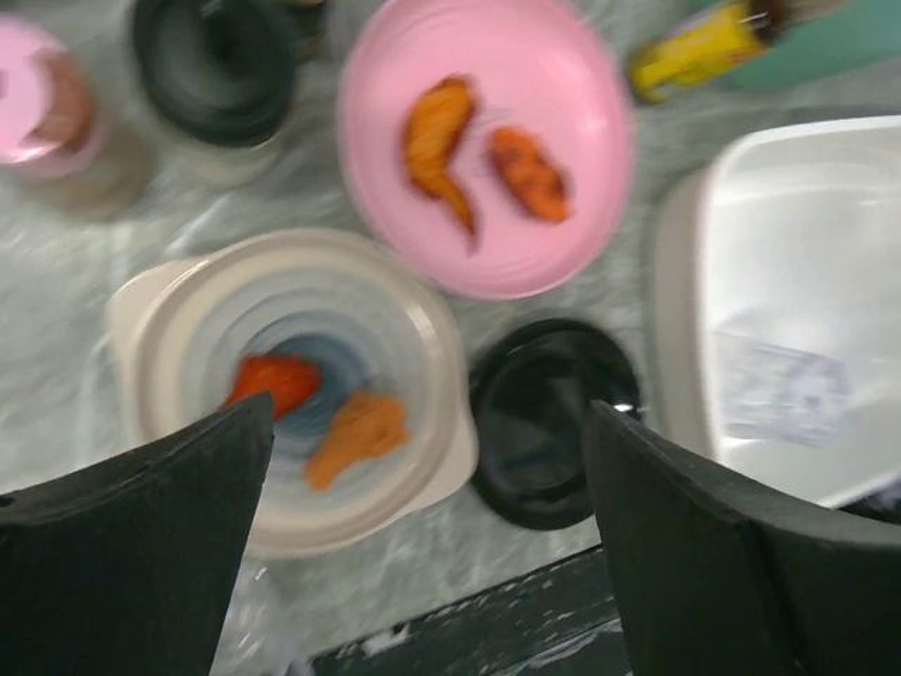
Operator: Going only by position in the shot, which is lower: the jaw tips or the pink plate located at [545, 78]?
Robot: the jaw tips
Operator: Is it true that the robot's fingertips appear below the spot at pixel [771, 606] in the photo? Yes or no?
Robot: no
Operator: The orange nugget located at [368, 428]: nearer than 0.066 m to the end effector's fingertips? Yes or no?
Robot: no
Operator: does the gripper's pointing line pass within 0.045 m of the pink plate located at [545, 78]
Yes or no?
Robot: no
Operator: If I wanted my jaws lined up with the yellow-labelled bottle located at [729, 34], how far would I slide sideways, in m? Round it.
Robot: right 0.17 m
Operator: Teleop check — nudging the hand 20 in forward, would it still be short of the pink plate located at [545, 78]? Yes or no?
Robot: no
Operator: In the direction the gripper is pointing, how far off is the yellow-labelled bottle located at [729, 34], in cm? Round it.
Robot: approx. 26 cm
